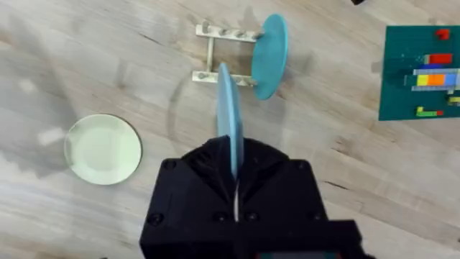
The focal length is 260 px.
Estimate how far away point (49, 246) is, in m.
0.439
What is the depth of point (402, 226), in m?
0.516
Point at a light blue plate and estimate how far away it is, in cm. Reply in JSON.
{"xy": [270, 49], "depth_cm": 35.1}
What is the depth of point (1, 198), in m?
0.416
